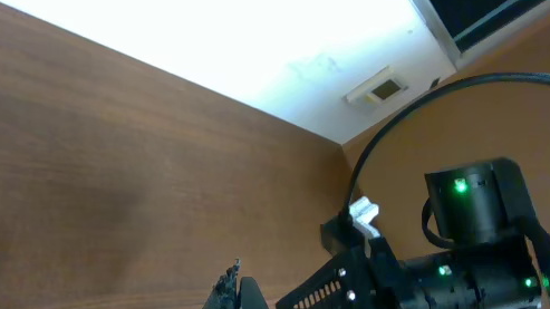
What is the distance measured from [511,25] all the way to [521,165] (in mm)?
343

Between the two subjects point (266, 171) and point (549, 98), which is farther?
point (549, 98)

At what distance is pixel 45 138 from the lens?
0.388 meters

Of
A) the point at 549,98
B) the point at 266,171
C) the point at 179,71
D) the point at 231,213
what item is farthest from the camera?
the point at 549,98

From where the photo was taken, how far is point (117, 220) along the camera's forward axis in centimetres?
40.7

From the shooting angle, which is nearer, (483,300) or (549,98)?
(483,300)

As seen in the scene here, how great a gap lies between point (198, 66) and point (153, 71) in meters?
0.086

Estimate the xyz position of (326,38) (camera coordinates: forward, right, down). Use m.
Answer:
(0.711, 0.096, -0.221)

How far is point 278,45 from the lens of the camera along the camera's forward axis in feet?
2.232

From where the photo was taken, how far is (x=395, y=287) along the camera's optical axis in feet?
0.911

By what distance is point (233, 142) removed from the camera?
0.688 metres

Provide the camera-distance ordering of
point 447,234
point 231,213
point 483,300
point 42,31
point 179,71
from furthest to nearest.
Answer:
point 179,71 → point 231,213 → point 42,31 → point 447,234 → point 483,300

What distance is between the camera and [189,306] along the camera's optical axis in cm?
42.1

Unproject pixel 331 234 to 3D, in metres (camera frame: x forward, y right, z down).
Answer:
(0.372, 0.057, 0.082)

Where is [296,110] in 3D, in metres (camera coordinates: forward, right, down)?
(0.896, 0.049, -0.105)

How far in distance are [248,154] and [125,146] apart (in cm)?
27.4

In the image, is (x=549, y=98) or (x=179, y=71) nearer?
(x=179, y=71)

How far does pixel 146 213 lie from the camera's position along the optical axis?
1.454 ft

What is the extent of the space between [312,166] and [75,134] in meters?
0.592

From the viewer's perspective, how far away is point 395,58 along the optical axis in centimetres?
84.4

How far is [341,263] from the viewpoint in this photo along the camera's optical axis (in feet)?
1.009

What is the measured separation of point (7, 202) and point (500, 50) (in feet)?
3.433

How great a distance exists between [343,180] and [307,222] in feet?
0.975
